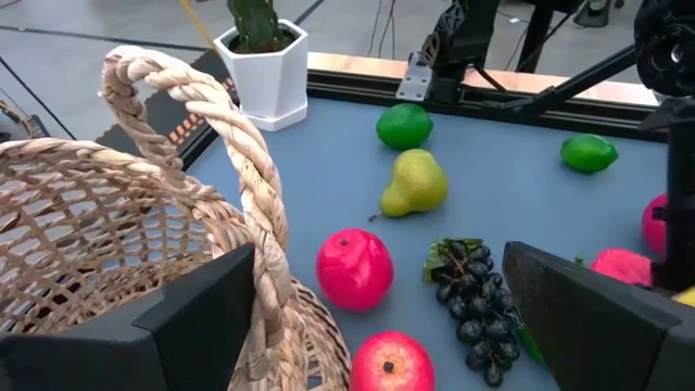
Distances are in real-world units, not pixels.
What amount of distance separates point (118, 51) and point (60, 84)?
130.09 inches

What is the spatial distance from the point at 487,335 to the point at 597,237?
0.222m

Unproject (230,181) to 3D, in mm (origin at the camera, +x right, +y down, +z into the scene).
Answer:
(-181, -26, 531)

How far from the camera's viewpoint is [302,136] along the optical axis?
599mm

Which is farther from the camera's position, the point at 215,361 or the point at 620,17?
the point at 620,17

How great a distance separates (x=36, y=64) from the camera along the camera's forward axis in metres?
2.802

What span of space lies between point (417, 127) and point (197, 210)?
0.400 meters

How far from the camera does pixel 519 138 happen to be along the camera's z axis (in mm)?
571

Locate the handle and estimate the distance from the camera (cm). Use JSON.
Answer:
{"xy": [266, 277], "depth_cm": 9.4}

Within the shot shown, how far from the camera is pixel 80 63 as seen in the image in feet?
9.136

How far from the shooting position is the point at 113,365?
50mm

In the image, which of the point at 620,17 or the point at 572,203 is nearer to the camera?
the point at 572,203

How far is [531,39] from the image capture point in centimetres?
149.1

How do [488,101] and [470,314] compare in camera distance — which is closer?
[470,314]

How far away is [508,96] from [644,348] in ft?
2.088

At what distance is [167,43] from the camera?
2.964 meters

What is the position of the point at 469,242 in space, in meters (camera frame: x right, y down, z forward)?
(0.133, 0.049, 0.390)

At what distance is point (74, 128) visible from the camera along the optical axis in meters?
2.175
